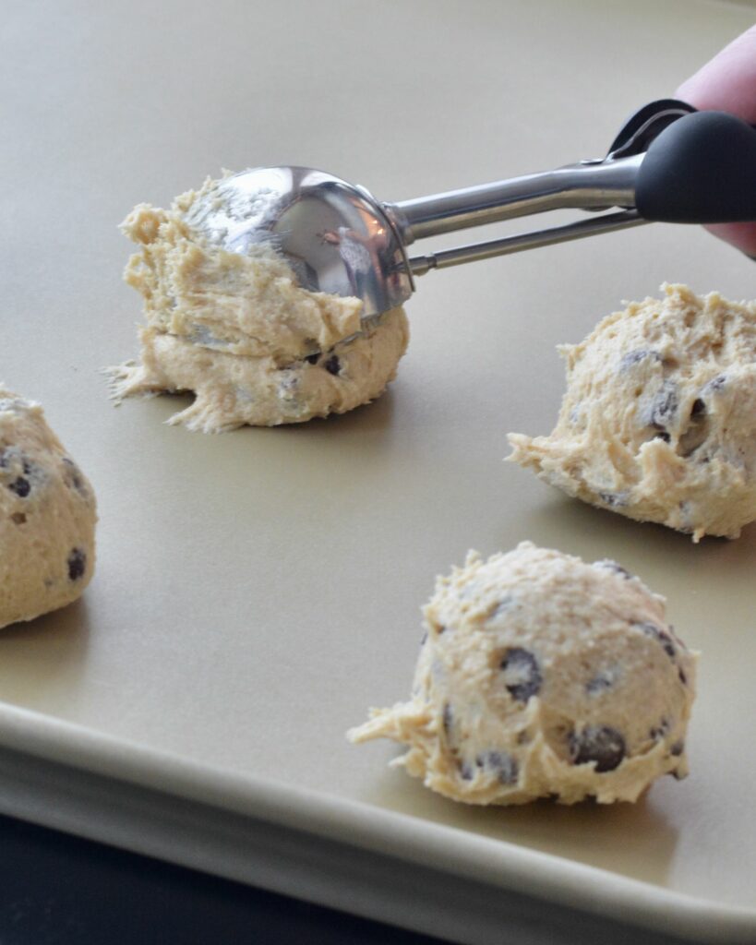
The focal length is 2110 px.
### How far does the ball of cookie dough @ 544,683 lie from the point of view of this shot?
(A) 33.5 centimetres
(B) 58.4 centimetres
(A) 33.5 centimetres

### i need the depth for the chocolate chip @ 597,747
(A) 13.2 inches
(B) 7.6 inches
(A) 13.2 inches

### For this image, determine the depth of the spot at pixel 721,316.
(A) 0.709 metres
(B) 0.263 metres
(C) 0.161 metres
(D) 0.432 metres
(D) 0.432 metres

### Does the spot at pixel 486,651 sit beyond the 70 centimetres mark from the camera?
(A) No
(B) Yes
(A) No

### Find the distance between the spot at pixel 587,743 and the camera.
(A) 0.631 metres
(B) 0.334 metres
(B) 0.334 metres

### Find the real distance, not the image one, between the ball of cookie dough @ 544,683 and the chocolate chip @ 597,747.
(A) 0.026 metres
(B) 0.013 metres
(B) 0.013 metres

